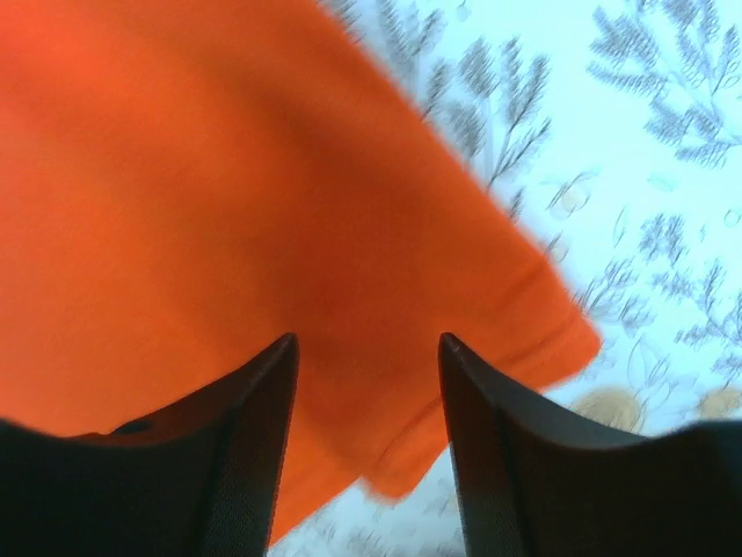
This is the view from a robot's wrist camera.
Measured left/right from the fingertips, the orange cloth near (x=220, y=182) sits 0.046 metres left.
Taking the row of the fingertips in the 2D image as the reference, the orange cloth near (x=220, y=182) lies above it.
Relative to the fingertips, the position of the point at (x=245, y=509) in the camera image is lower.
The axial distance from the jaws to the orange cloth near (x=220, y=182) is 0.033 metres.
